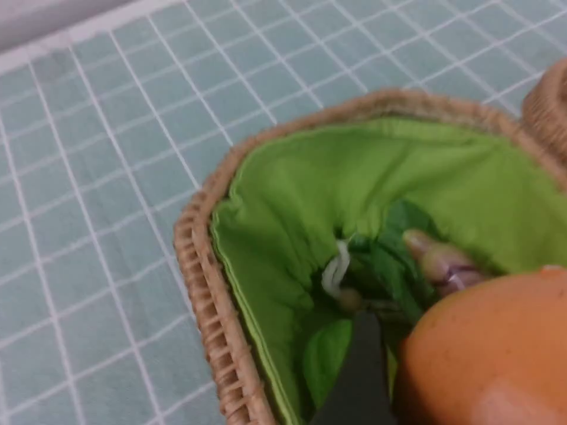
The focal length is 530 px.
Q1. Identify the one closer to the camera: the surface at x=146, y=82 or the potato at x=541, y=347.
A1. the potato at x=541, y=347

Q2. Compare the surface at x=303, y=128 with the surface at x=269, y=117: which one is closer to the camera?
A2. the surface at x=303, y=128

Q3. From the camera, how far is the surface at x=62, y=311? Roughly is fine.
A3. 36 centimetres

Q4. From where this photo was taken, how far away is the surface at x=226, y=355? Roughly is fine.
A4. 19 centimetres

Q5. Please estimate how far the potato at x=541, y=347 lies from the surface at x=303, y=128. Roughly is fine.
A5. 20 centimetres

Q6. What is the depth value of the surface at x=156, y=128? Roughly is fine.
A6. 46 centimetres

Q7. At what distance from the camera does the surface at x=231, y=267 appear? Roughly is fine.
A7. 23 centimetres

